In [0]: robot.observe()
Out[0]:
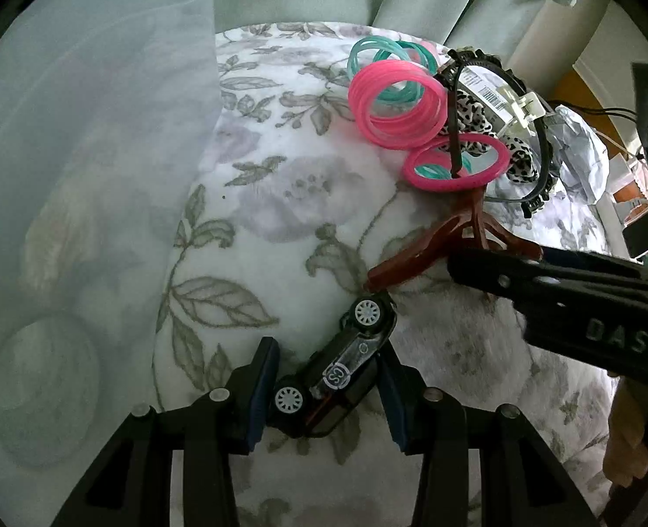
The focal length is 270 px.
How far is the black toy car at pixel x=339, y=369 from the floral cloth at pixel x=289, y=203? 9.5 cm
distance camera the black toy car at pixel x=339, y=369 9.5 cm
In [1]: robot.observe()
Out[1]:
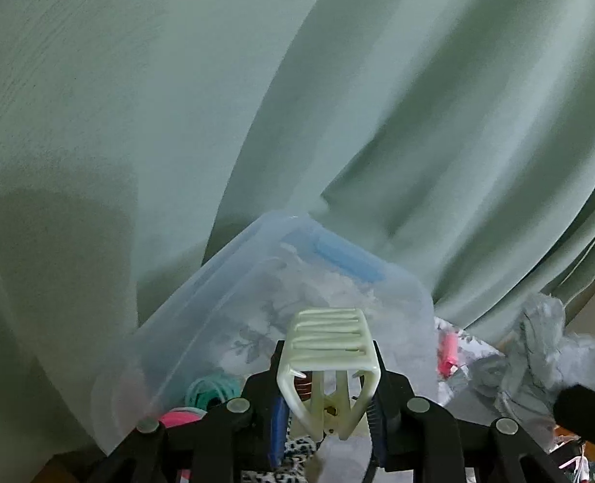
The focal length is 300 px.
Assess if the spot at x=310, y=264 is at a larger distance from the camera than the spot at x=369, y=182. no
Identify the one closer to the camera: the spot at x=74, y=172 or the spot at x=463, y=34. the spot at x=74, y=172
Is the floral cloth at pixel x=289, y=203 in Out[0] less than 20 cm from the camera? yes
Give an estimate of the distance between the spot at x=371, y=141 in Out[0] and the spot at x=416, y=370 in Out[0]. 14.7 cm
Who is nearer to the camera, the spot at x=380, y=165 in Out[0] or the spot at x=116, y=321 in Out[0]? the spot at x=116, y=321 in Out[0]
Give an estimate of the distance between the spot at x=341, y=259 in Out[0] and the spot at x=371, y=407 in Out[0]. 7.6 cm
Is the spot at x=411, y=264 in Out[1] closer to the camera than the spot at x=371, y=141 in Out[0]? no
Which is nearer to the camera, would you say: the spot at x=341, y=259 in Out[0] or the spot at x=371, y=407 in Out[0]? the spot at x=371, y=407 in Out[0]
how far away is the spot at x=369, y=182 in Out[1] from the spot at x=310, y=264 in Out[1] 19.7 cm
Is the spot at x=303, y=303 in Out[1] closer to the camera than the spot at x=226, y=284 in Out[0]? no
